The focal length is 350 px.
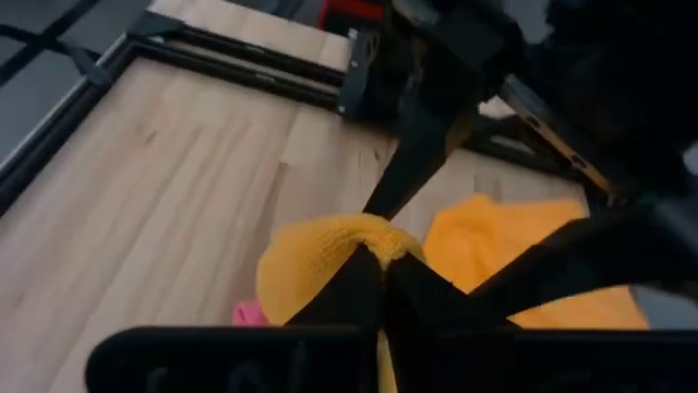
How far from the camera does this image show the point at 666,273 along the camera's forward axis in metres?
0.094

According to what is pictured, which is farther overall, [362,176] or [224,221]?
[362,176]

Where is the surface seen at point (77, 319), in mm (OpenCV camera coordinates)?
(-258, 113, 329)

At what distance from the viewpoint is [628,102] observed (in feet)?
0.333

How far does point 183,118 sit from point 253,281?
248 mm

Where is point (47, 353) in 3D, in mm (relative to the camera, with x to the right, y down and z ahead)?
(-271, 136, 311)

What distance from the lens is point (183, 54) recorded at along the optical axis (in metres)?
0.513

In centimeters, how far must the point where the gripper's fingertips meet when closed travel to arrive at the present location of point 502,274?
4.4

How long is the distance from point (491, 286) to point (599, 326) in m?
0.434

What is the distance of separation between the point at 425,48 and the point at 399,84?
386 millimetres

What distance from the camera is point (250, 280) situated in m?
0.383

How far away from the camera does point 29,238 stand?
35.6cm

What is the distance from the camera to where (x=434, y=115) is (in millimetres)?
123

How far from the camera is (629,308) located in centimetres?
45.9

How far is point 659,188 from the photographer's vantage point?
0.105 meters

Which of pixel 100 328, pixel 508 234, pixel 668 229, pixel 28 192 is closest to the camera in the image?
pixel 668 229

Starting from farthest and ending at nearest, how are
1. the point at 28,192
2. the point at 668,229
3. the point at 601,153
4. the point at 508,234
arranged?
the point at 508,234, the point at 28,192, the point at 601,153, the point at 668,229

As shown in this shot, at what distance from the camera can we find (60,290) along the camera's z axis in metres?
0.338

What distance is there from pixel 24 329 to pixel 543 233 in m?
0.594

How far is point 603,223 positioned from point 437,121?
2.32 inches

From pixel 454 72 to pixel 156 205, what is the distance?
389 millimetres

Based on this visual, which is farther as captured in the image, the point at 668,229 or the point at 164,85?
the point at 164,85

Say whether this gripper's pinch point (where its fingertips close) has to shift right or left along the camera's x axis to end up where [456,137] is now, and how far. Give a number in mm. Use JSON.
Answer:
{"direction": "right", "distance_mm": 30}

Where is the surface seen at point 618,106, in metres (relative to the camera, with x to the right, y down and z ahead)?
(0.079, -0.028, 0.103)

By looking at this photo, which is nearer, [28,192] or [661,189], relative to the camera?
[661,189]

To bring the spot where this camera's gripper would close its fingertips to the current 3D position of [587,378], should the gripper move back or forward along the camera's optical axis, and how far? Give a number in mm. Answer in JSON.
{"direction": "back", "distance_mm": 73}

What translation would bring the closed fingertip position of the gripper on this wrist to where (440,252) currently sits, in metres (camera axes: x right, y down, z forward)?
(0.101, 0.047, 0.332)
